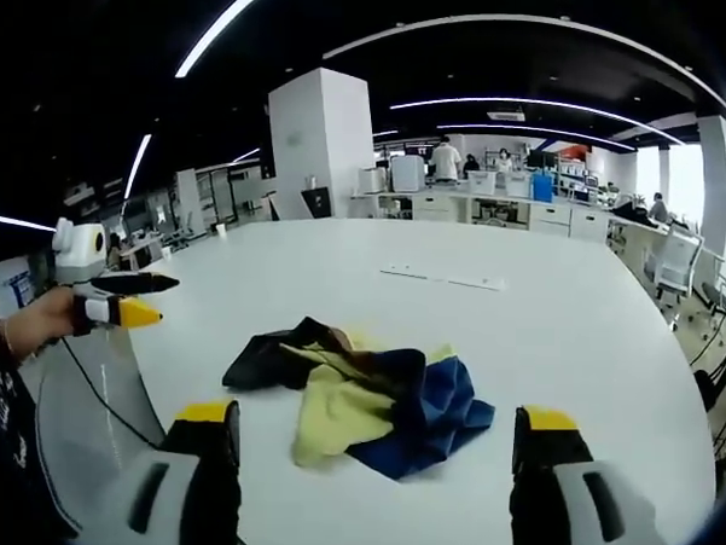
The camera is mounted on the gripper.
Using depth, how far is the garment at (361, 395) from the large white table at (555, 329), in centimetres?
Close to 33.8 cm.
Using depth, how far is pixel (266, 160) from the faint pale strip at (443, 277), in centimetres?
Close to 365.5 cm.
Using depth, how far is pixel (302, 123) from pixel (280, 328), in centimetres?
Close to 310.9 cm.
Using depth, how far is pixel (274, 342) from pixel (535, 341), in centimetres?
Close to 39.7 cm.
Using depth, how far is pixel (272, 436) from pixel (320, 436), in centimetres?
Close to 7.0 cm.
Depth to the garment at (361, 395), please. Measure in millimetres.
It's 246 mm away.
